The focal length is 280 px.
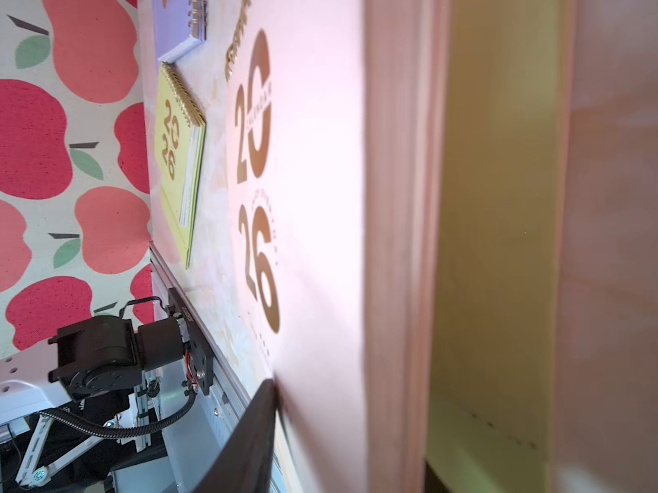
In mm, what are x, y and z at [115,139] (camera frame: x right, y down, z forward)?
(-437, -203, 538)

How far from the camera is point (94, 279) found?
584mm

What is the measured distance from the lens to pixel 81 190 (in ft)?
1.72

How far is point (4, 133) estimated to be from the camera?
0.44 metres

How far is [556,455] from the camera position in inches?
3.70

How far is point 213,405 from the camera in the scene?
1.195 feet

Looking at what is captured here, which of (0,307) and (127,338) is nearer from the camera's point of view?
(127,338)

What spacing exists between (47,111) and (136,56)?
186 millimetres

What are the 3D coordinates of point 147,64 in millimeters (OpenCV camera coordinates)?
(-312, -292, 452)

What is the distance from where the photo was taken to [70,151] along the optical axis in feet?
1.63

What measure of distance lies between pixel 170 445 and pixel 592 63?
940 mm

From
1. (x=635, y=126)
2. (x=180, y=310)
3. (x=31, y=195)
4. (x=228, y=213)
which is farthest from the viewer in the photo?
(x=31, y=195)

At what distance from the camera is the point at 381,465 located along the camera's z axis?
2.26 inches

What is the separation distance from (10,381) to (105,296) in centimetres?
38.6

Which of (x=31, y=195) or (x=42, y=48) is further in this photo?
(x=31, y=195)

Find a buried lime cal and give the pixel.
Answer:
(496, 256)

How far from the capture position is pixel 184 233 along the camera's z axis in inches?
14.40

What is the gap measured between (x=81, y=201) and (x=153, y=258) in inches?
6.61
